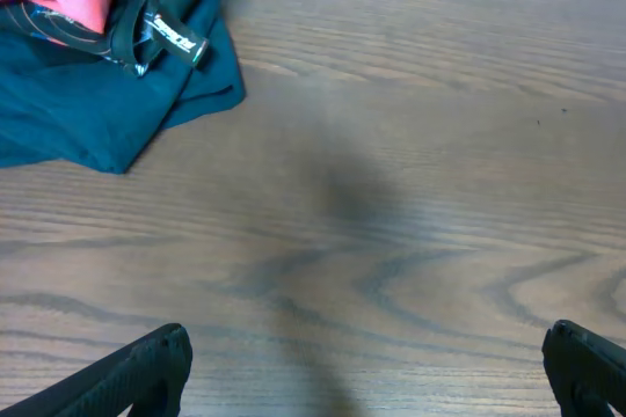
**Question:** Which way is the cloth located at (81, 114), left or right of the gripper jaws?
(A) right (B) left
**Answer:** (B)

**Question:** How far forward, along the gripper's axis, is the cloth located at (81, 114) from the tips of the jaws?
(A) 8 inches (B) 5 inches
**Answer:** (A)

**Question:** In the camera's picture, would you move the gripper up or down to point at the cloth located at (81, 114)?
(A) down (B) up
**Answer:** (B)

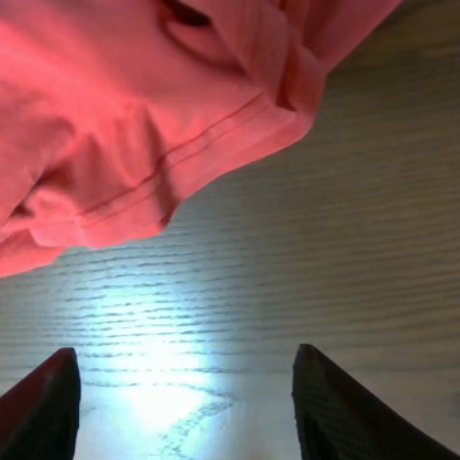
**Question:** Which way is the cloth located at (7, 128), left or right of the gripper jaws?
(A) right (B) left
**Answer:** (B)

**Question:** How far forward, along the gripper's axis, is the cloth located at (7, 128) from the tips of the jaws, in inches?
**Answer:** 5 inches

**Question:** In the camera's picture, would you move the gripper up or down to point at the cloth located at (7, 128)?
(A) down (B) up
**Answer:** (B)

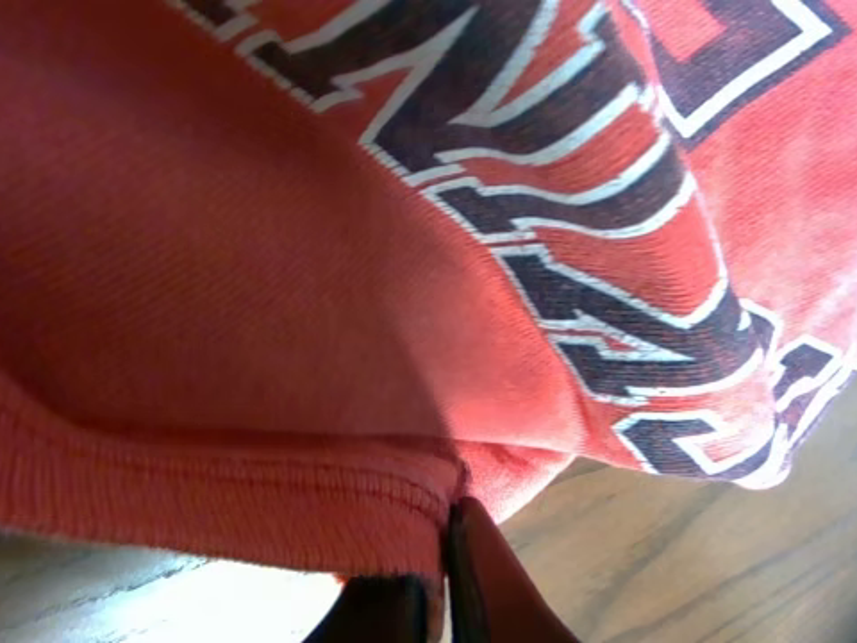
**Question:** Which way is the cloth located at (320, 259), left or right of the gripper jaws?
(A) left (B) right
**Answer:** (A)

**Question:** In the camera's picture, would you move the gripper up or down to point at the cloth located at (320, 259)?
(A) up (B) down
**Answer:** (A)

